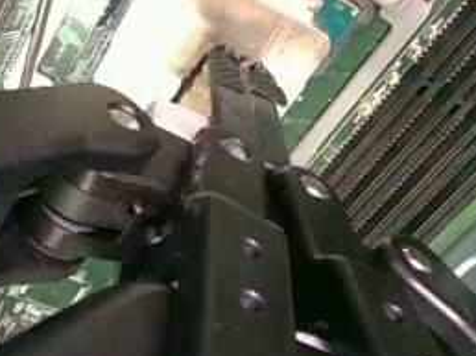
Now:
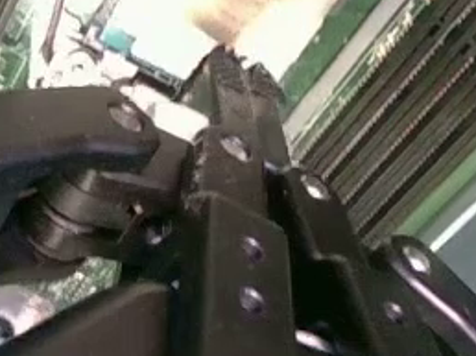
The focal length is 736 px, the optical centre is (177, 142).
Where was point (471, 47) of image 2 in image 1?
[461, 106]
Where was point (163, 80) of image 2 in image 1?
hidden
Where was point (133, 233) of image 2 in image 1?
on the gripper
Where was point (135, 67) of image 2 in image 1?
hidden
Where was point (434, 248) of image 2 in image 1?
hidden
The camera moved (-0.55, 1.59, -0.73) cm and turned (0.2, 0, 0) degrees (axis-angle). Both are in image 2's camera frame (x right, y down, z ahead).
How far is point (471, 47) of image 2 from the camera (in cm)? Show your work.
Same point in image 1: (461, 106)
Lens distortion: small
Without the rotation = (461, 106) rotated by (-0.2, 0, 0) degrees = (461, 109)
Shift in y = 109 - 47 = 62 px
Pixels from centre = 109 - 142 = -33 px
Depth = (focal length * move down - pixels from centre * move ahead) / shift = (736 * 1.59 - (-33) * (-0.73)) / 62 = (1170.24 - 24.09) / 62 = 1146.15 / 62 = 18.5 cm
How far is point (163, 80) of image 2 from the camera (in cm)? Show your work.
Same point in image 1: hidden, so can't triangulate
Depth by eye ≈ 18.8 cm
